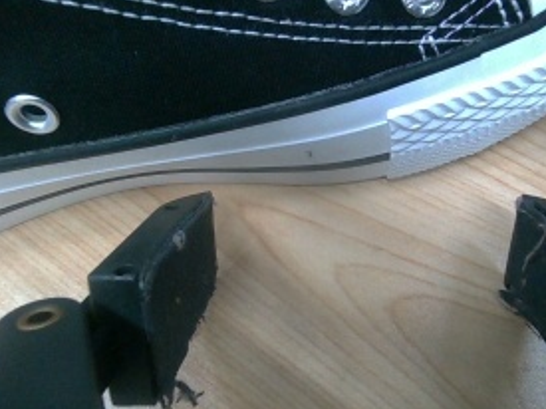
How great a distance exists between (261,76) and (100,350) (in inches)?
2.18

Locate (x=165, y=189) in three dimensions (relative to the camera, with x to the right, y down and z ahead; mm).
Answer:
(-29, -4, 121)

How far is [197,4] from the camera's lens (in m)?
0.077

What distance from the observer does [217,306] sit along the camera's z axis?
0.104 metres

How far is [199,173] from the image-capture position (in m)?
0.116

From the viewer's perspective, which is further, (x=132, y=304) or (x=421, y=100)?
(x=421, y=100)

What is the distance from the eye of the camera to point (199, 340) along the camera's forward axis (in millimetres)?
101

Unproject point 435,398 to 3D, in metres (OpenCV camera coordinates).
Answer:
(0.035, 0.042, 0.089)

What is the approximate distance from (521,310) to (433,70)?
5.6cm

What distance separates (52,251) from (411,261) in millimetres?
90

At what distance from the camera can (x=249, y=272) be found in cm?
10.7

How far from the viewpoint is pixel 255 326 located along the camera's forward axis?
0.100 meters

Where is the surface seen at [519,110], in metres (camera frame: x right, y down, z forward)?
(0.057, -0.022, 0.094)

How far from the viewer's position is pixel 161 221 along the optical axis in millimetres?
81

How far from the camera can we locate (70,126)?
0.284 ft

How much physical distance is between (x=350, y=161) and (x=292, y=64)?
28mm

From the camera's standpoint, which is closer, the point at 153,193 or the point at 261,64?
the point at 261,64

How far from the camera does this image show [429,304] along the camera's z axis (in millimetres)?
98

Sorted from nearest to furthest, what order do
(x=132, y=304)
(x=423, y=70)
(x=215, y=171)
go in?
(x=132, y=304) → (x=423, y=70) → (x=215, y=171)

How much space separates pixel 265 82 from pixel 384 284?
0.054 meters

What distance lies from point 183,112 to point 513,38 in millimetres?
69

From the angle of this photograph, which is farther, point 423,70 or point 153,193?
point 153,193

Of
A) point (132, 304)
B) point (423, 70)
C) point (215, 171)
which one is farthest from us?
point (215, 171)
